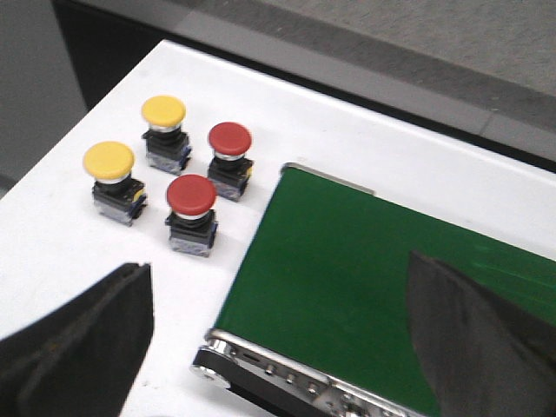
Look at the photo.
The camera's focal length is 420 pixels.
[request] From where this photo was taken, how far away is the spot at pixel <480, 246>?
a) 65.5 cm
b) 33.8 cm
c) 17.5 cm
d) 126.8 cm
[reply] b)
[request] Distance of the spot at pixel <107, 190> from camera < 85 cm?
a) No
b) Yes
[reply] b)
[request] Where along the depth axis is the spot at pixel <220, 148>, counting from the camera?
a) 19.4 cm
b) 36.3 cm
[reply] b)
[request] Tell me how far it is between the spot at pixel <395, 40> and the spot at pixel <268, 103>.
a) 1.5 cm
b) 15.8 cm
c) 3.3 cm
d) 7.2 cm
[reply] b)
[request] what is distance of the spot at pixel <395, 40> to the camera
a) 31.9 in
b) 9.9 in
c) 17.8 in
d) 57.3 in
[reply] c)
